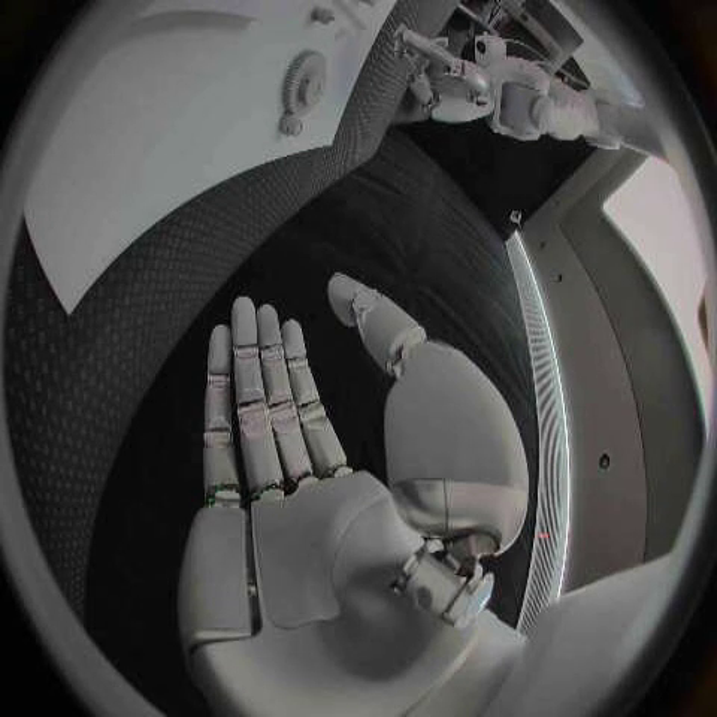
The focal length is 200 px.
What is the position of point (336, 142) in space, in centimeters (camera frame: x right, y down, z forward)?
(-3.2, -32.7, 29.5)

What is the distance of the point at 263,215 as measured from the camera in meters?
0.240

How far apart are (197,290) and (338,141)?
329 mm

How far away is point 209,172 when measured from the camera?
0.112 metres

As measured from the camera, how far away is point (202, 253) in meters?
0.164

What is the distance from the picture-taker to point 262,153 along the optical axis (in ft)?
0.507

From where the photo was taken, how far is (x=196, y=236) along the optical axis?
143 mm

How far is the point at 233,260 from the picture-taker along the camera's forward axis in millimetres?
231

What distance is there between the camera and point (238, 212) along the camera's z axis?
0.185 metres

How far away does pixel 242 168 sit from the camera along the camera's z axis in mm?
143

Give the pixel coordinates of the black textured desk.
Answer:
(184, 347)

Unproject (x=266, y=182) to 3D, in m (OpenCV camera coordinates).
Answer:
(-0.110, -0.177, 0.201)

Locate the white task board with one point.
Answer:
(165, 133)
